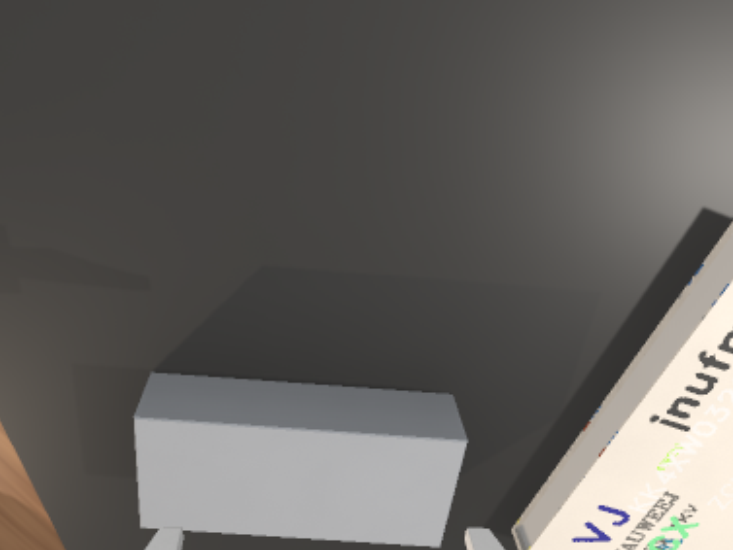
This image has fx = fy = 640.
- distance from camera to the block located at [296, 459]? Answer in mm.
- It's about 214 millimetres away.
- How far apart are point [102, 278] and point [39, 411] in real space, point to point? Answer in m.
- That's roughly 0.065 metres.
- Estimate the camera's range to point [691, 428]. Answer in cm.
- It's 23.4 centimetres away.
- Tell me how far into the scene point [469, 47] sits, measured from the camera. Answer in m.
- About 0.189 metres from the camera.
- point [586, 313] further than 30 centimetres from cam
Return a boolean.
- false
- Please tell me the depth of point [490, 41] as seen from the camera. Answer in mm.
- It's 189 millimetres away.
